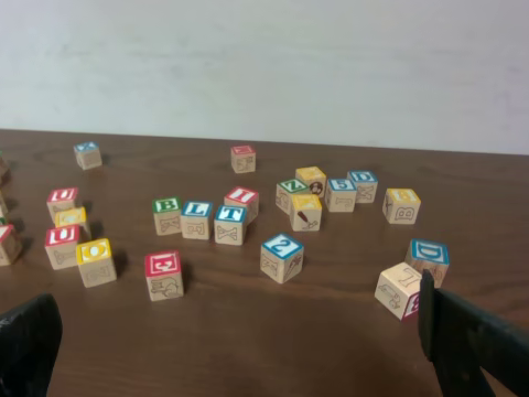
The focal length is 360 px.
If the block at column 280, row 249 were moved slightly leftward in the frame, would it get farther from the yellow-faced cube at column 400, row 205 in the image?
yes
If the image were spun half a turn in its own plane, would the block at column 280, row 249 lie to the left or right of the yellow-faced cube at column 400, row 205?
right
